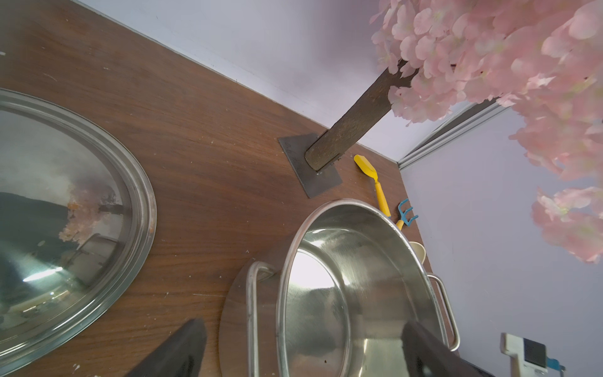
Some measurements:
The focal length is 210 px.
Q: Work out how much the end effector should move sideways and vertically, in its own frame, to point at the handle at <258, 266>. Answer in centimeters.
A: Left: 3.7 cm, then down: 4.5 cm.
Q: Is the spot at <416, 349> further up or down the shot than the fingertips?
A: Down.
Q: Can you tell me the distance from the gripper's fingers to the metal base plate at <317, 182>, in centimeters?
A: About 42.1 cm.
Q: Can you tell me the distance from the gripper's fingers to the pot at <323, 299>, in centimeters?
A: About 31.6 cm.
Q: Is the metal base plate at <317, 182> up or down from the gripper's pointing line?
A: Down.
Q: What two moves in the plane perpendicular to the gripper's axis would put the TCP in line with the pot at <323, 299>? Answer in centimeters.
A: Right: 4.1 cm, then down: 23.8 cm.
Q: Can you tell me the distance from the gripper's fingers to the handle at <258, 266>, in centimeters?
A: About 9.8 cm.
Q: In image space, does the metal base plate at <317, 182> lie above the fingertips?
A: Yes.
